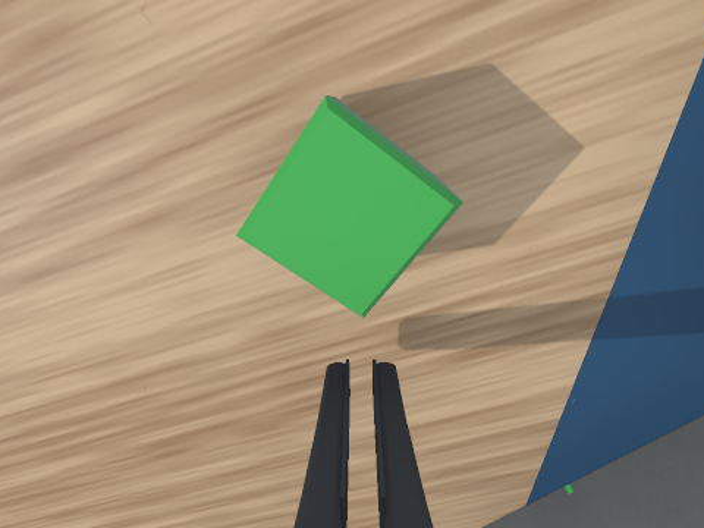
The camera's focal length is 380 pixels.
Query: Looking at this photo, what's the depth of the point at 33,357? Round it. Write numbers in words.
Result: twelve centimetres
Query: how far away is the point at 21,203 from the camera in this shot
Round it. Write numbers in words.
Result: ten centimetres
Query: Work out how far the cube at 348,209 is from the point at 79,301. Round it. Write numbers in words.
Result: nine centimetres
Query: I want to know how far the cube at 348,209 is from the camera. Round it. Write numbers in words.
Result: seven centimetres
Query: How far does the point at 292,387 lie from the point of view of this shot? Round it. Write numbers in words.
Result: twelve centimetres
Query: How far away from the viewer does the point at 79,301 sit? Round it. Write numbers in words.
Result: eleven centimetres
